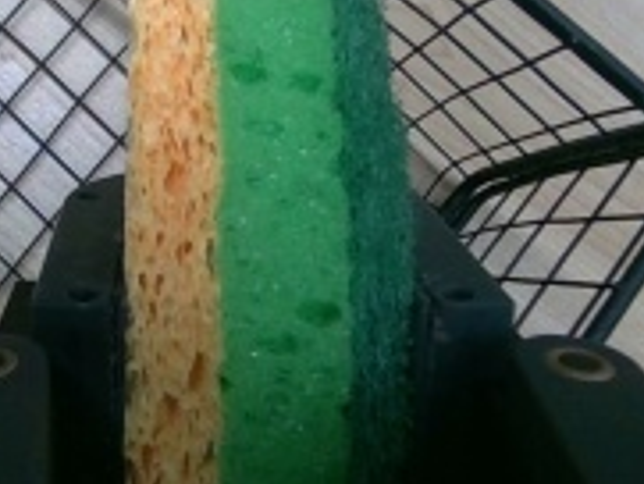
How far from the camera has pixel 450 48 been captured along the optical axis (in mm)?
195

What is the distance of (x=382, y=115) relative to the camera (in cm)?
7.9

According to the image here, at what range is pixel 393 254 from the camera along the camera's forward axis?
0.077 metres

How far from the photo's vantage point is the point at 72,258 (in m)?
0.080

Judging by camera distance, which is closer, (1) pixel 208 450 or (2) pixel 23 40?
(1) pixel 208 450

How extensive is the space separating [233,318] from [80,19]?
0.126 metres

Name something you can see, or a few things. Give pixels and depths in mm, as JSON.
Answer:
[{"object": "sponges", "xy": [272, 297], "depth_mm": 72}]

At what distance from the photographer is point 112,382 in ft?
0.243

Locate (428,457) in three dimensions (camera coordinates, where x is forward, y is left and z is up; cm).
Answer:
(8.2, -1.0, -2.1)

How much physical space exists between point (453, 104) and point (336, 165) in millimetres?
125

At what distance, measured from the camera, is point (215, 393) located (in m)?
0.071

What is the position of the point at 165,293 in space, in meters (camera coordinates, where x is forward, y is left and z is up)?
(0.073, 0.015, -0.005)

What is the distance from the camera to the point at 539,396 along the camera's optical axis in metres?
0.073

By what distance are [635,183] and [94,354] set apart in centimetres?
16.7

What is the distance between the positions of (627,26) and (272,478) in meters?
0.177

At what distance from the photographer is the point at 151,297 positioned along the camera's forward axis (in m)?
0.073
